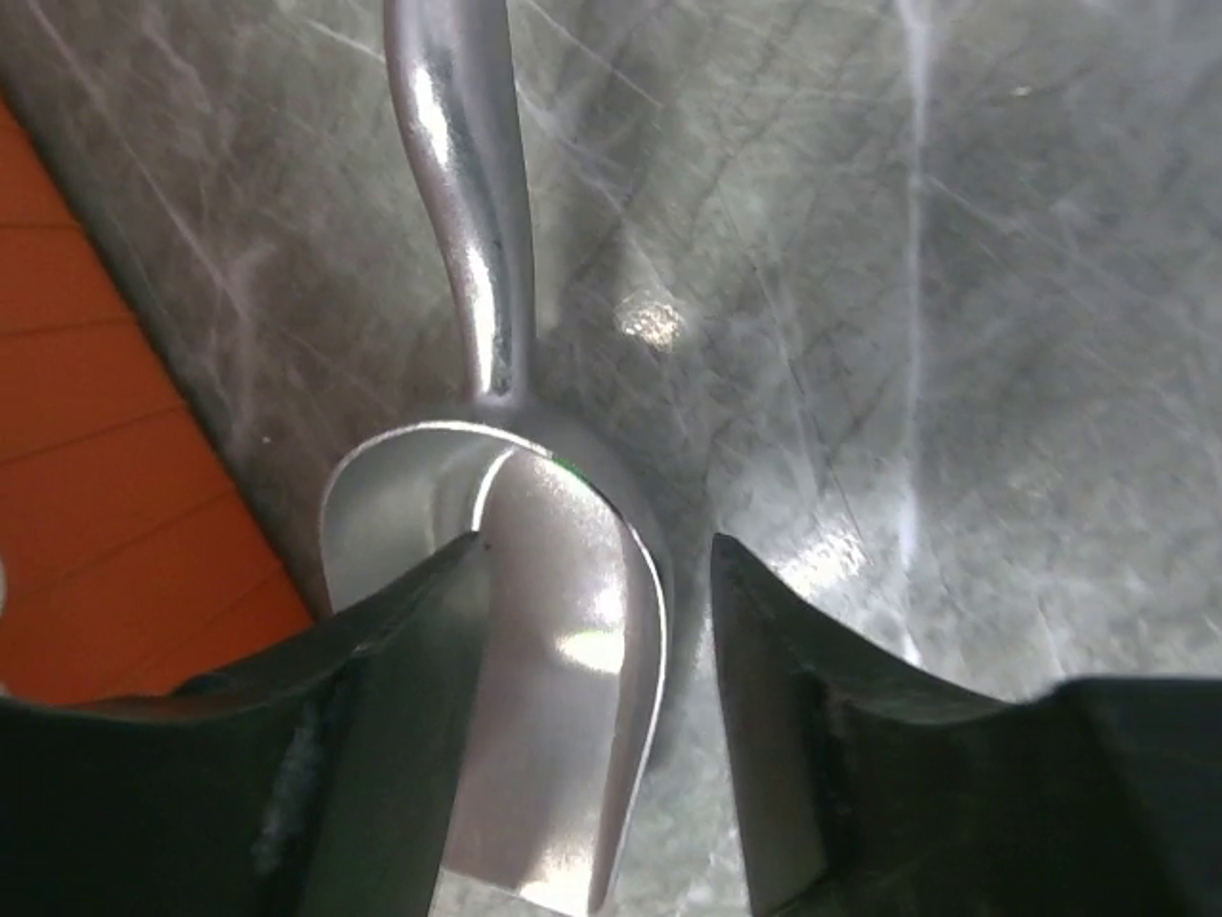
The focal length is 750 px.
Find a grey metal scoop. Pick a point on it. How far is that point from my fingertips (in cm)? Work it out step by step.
Where the fingertips would meet: at (598, 548), depth ≈ 14.9 cm
Grey metal scoop: at (503, 469), depth ≈ 18.7 cm
Ahead = object depth - fingertip depth = 18.7 - 14.9 = 3.8 cm
Right of the fingertips ≈ -2.5 cm
Down from the fingertips ≈ -1.5 cm
Total distance = √(ahead² + right² + down²) = √(3.8² + (-2.5)² + (-1.5)²) = 4.8 cm
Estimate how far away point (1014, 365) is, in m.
0.147
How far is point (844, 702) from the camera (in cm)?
6.6
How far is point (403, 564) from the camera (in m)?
0.192
